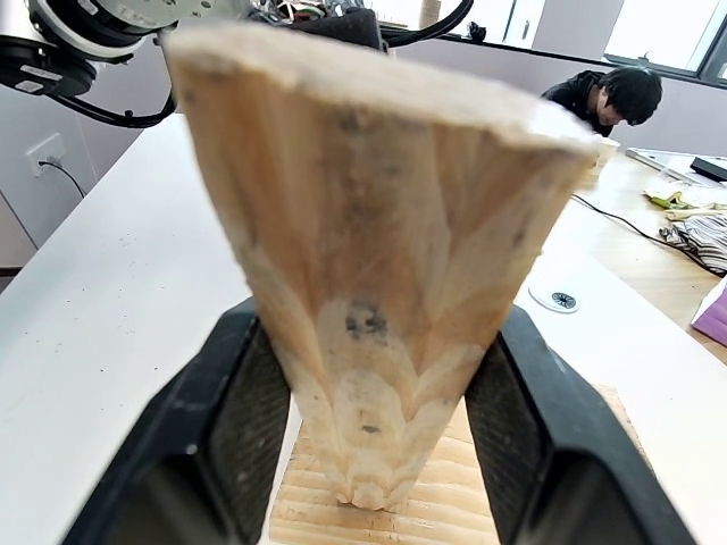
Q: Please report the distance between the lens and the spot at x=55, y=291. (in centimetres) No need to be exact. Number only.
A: 32
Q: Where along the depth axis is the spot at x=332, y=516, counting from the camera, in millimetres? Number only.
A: 112
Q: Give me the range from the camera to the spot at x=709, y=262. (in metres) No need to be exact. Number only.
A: 0.51
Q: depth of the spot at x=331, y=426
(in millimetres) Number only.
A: 80
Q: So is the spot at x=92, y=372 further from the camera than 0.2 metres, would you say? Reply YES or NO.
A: YES
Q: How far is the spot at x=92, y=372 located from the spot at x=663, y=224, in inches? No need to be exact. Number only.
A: 32
